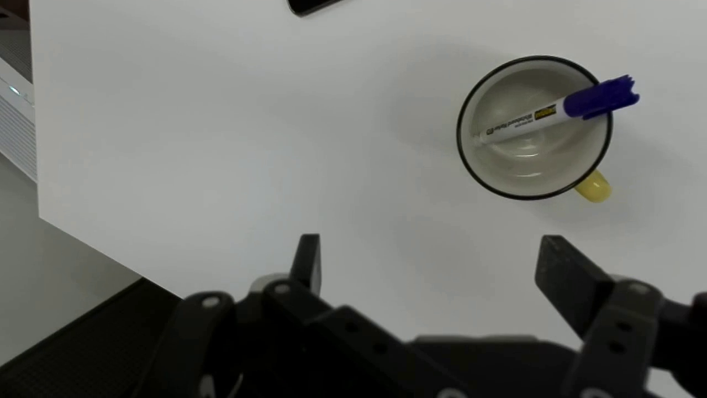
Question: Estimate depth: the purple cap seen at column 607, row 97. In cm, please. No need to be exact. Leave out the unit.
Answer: 24

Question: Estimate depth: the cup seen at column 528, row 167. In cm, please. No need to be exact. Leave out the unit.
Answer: 34

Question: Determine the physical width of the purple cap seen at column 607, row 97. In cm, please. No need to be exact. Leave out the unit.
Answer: 2

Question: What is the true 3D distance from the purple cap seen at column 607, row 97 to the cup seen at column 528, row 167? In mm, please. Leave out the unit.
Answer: 111

